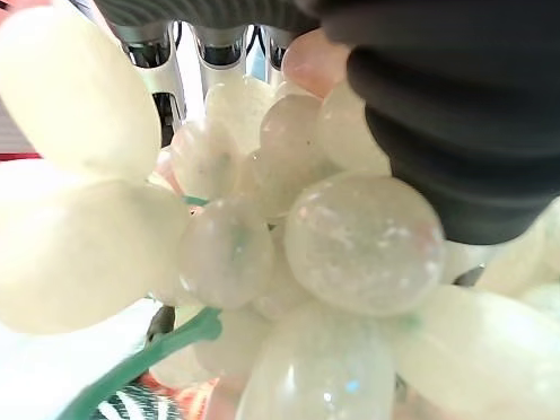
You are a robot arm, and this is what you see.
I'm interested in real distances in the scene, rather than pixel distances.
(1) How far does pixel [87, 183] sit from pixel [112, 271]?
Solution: 1.8 cm.
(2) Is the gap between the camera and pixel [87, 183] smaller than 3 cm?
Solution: No.
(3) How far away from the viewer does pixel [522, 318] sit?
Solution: 7.1 cm.
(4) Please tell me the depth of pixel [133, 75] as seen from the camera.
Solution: 6.7 cm.
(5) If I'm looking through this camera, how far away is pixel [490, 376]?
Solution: 6.7 cm.
